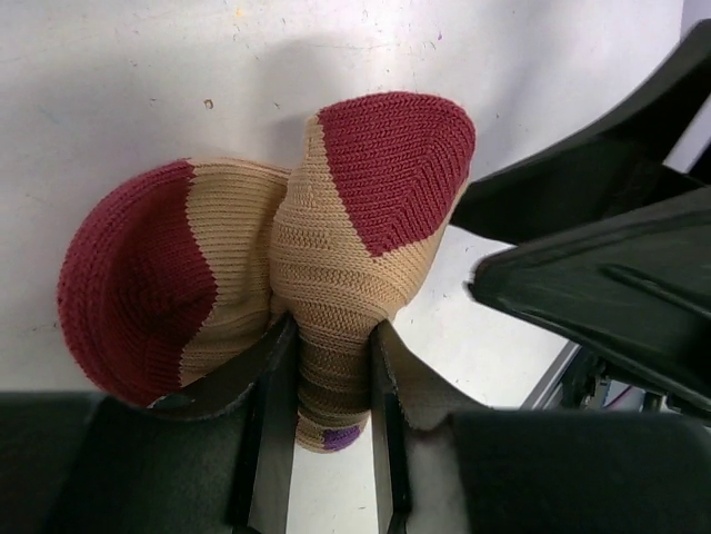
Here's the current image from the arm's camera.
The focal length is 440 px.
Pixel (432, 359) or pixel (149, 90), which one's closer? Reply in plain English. Pixel (149, 90) and pixel (432, 359) differ in depth, and the closer of them is pixel (149, 90).
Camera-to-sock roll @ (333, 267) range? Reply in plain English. Looking through the camera, the sock roll @ (333, 267) is about 122mm away.
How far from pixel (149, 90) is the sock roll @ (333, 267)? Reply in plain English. Measured point to point, the sock roll @ (333, 267) and pixel (149, 90) are 70mm apart.
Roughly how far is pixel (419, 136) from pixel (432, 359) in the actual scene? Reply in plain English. The estimated distance from pixel (432, 359) to pixel (419, 136) is 160mm.
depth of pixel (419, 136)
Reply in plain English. The distance from the camera to pixel (419, 136) is 115mm.
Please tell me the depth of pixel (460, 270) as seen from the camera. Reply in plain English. Judging by eye, pixel (460, 270) is 249mm from the camera.
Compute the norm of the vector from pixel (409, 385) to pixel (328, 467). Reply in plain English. The real-world distance between pixel (409, 385) and pixel (328, 467) is approximately 136mm.
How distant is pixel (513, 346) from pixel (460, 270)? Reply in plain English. The segment joining pixel (460, 270) and pixel (513, 346) has a length of 108mm.
